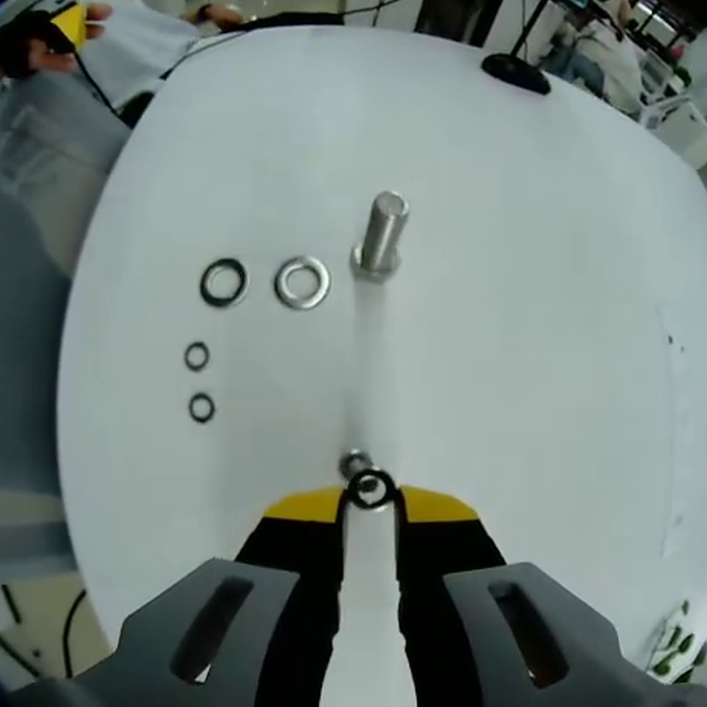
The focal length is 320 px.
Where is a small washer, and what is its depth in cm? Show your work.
Location: (304, 263)
Edge pixels: (275, 283), (329, 283)
Size in the image = 329 - 275 = 54 px
Actual size ~ 3.4 cm
Depth = focal length * actual size / size in the image = 320 * 3.4 / 54 = 20.1 cm
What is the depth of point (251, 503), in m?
0.17
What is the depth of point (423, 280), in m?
0.21
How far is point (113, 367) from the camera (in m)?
0.18
